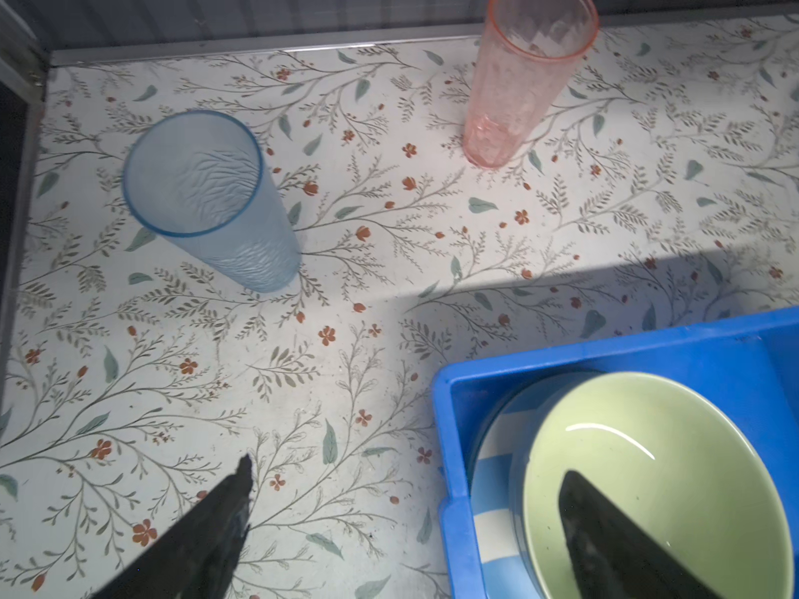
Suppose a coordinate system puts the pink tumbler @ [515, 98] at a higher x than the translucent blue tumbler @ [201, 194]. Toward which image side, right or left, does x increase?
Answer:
Right
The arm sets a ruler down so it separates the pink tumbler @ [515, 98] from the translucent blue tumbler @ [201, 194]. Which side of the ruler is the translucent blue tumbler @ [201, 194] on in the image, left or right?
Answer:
Left
